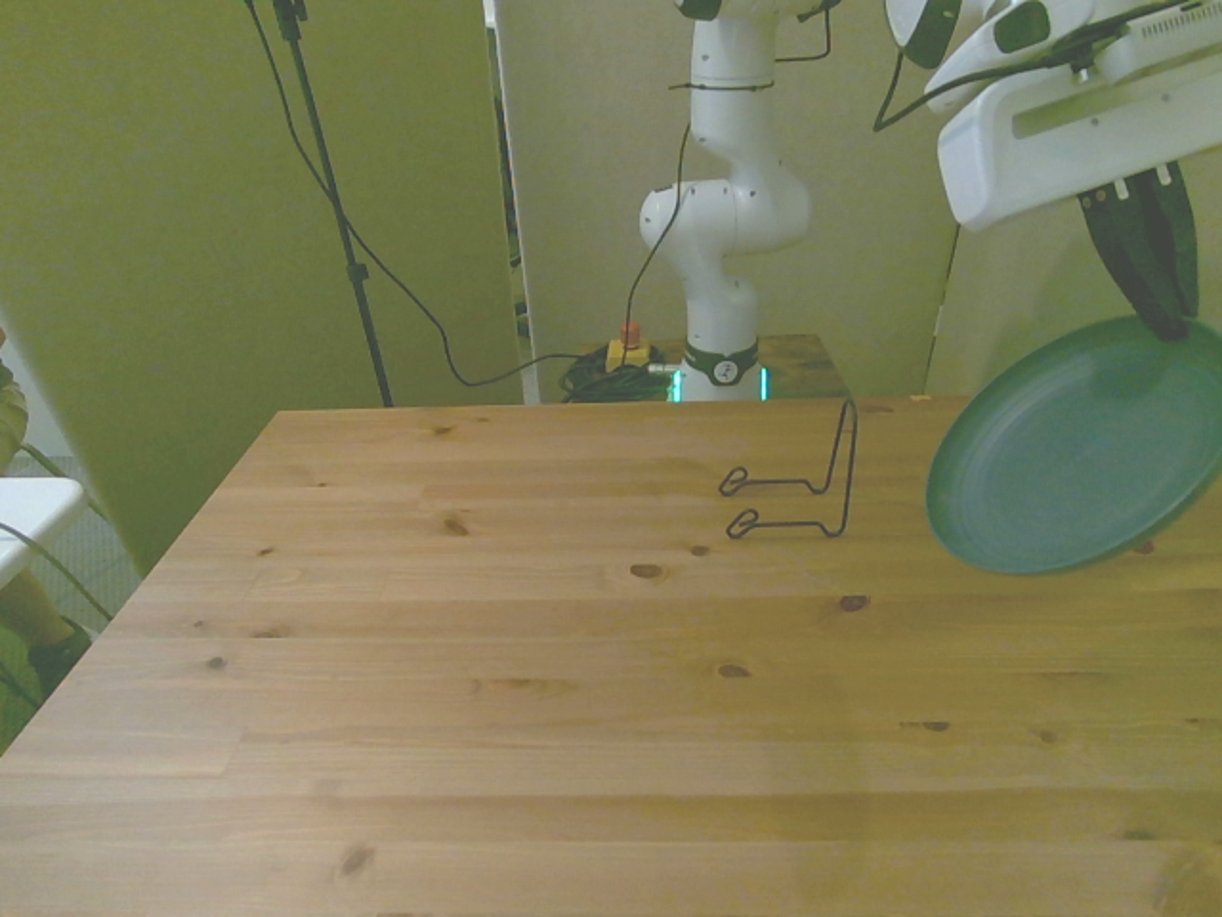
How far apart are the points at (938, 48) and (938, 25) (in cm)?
2.2
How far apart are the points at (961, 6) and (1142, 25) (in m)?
0.109
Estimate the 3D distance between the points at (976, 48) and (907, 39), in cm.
14.0
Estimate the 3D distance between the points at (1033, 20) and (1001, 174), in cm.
8.1
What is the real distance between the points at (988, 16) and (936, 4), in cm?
4.6
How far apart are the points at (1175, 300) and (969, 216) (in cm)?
12.8
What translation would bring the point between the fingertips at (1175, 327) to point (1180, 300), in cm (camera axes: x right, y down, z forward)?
-0.2, -1.4, -0.8
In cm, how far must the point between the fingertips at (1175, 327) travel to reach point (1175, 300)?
2.0
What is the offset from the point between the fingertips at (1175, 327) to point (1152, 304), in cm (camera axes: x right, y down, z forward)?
-1.7, -1.3, -0.4
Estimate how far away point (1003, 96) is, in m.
0.419
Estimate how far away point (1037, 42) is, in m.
0.407
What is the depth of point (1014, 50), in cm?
40.8
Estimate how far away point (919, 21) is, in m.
0.507
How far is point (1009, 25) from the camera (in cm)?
40.7
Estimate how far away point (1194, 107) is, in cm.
42.7
